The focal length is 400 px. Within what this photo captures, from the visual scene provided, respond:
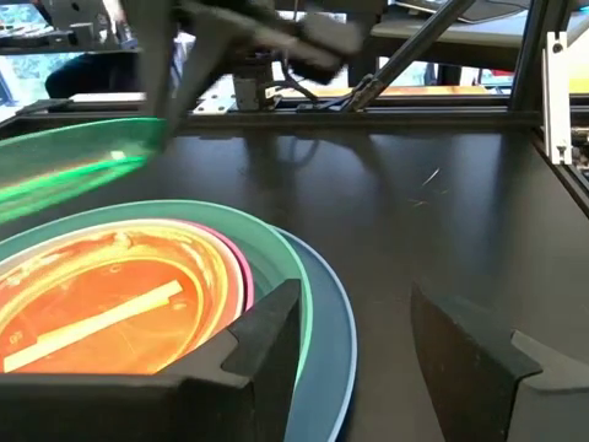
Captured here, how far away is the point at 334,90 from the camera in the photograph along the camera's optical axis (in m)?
0.592

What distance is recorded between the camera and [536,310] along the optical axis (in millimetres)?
246

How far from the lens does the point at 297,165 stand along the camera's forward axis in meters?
0.446

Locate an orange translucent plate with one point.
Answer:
[93, 301]

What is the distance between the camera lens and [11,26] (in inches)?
80.40

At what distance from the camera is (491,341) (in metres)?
0.067

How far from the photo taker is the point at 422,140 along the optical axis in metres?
0.475

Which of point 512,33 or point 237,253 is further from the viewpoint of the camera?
point 512,33

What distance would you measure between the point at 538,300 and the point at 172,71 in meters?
0.263

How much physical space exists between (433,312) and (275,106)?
0.516m

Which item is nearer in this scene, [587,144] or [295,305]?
[295,305]

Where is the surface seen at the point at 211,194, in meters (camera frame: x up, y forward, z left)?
(0.027, 0.410, 0.083)

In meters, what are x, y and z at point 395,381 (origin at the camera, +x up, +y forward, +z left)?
(-0.089, 0.217, -0.057)

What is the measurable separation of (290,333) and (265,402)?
0.76 inches

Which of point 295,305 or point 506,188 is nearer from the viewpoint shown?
point 295,305

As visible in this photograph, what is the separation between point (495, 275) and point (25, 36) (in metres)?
2.197

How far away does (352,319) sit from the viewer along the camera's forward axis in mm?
236

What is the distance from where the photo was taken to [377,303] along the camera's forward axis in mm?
265
